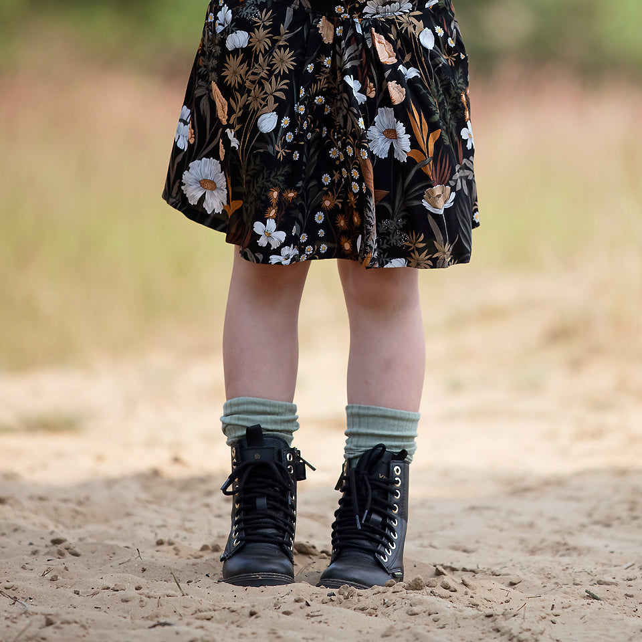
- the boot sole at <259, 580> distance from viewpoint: 45 in
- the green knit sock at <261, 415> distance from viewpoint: 48 in
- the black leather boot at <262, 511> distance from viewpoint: 47 in
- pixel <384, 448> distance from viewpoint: 47 in
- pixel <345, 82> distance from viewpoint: 45 in
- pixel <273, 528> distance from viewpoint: 47 in
